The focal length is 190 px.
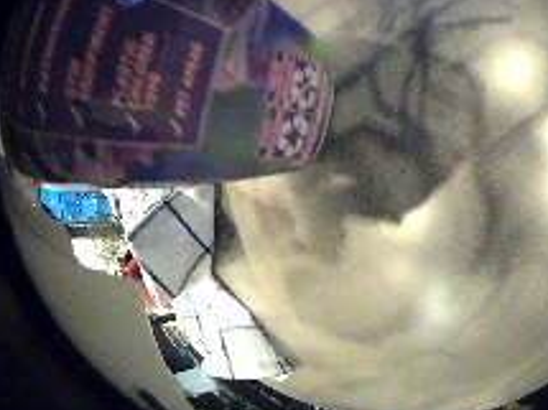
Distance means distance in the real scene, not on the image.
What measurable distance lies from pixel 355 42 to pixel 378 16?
0.061 ft

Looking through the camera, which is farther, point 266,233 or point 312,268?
point 266,233

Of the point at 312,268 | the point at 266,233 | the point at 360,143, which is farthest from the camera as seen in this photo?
the point at 266,233

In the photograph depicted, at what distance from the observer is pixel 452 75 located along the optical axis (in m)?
0.04

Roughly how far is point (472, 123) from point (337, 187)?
0.07 meters

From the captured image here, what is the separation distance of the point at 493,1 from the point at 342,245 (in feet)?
0.47

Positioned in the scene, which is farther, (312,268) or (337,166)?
(312,268)

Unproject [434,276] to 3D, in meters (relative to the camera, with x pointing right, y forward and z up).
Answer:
(0.067, 0.071, -0.041)

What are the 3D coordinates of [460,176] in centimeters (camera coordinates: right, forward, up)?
(7.0, 5.2, 0.4)

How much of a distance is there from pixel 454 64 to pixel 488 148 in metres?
0.04

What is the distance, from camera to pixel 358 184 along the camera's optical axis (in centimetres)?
8.6

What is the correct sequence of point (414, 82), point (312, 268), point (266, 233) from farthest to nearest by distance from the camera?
point (266, 233) > point (312, 268) > point (414, 82)

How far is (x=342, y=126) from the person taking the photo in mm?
83

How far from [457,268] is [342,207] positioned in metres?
0.06

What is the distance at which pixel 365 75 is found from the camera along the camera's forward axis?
0.219 ft

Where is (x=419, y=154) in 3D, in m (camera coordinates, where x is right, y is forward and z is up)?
(0.058, 0.061, 0.017)

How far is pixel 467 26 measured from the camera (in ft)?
0.08

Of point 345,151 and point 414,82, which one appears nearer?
point 414,82

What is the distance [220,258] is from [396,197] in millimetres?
186

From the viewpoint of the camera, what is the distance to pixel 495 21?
0.01m

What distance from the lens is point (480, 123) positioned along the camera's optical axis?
4.0 cm

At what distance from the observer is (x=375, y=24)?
0.05 metres

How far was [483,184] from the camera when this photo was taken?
4.7cm
